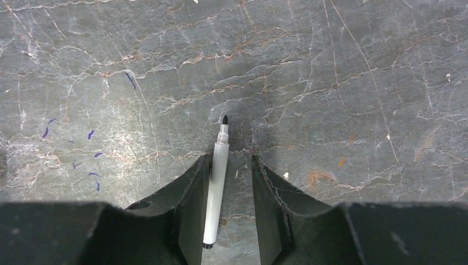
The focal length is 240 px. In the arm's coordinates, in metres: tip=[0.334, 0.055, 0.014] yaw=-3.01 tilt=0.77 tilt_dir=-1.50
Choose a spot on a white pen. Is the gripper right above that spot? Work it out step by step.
White pen: pixel (216, 187)
Spot straight below the gripper: (230, 159)
Gap right in the image: about -0.008 m
Gap up in the image: about -0.017 m
Image right, in the arm's axes = (cos(yaw), sin(yaw)) = (cos(-3.01), sin(-3.01)) = (-0.991, -0.131)
Image up, in the arm's axes = (-sin(yaw), cos(yaw)) = (0.131, -0.991)
Move = gap right * image right + gap up * image up = -0.008 * (-0.991, -0.131) + (-0.017) * (0.131, -0.991) = (0.006, 0.018) m
Goal = tip + move = (0.334, 0.055) + (0.006, 0.018) = (0.340, 0.073) m
Distance to move = sqrt(0.006^2 + 0.018^2) = 0.019 m
Lined up (within 0.02 m)? 0.019 < 0.02, so yes
